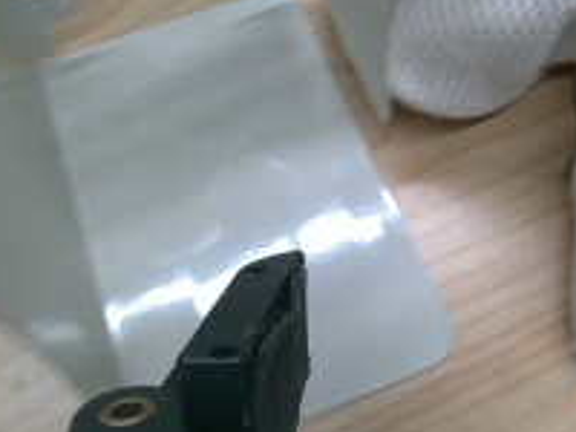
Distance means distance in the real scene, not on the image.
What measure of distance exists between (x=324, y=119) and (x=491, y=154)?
0.052 m

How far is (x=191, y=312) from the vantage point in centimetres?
17.4

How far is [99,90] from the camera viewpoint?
21.0 cm

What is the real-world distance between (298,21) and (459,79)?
2.49 inches

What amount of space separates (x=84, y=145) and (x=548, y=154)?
0.461 ft

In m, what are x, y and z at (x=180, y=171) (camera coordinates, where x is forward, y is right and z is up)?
(0.194, -0.031, 0.013)

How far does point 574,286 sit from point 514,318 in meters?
0.020

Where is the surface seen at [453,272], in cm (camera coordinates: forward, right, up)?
(17.1, 4.7, -1.6)

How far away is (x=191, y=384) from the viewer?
0.073 m

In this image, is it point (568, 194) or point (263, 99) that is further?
point (263, 99)

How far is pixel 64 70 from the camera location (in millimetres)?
215

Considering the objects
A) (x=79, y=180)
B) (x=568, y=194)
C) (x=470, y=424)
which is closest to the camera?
(x=470, y=424)

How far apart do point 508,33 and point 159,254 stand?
0.113 meters

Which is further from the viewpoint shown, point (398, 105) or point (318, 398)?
point (398, 105)

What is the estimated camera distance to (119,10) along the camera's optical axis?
0.736 feet

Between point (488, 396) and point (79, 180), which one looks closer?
point (488, 396)

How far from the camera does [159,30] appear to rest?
219mm

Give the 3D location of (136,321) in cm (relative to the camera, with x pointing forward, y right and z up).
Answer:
(17.5, -4.0, -2.9)

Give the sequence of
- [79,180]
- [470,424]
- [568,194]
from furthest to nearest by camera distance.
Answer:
[79,180] > [568,194] > [470,424]

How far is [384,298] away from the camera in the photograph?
0.169m

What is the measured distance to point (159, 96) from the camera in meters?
0.207

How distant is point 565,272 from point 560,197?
2.4 centimetres

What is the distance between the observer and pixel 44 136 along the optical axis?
0.657 feet
